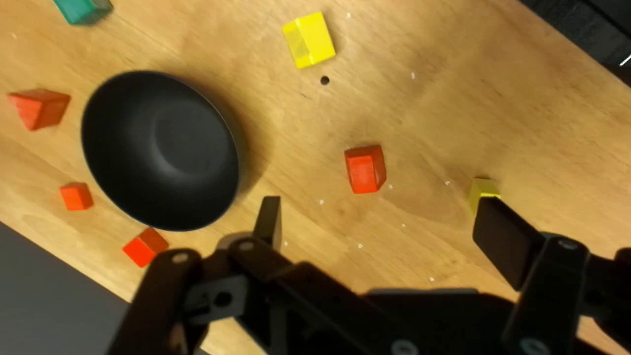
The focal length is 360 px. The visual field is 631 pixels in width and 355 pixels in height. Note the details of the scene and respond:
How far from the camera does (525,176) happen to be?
36.3cm

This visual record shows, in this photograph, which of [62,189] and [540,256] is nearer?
[540,256]

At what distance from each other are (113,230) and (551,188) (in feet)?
1.764

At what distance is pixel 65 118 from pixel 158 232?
0.587ft

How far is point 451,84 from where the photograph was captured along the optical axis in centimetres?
34.3

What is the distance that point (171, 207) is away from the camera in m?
0.411

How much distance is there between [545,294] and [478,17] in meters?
0.300

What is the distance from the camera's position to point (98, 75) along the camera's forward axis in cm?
41.2

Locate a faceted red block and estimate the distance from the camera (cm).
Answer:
[364,170], 35.6 cm

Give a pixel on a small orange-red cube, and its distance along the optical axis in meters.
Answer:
[76, 196], 0.464 meters

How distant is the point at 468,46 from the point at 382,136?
0.372 feet

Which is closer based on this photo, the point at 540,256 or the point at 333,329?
the point at 333,329

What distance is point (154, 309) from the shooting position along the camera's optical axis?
0.086 m

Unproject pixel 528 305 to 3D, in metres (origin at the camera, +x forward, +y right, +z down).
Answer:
(0.080, 0.047, 0.028)

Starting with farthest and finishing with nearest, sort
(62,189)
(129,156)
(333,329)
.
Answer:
(62,189)
(129,156)
(333,329)

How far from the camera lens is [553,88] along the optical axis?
0.327 meters

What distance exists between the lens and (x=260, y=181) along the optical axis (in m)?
0.424

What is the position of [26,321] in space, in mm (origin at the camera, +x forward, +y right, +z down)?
(623, -499, 245)

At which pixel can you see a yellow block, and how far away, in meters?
(483, 189), 0.348 meters

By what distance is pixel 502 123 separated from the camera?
0.348m
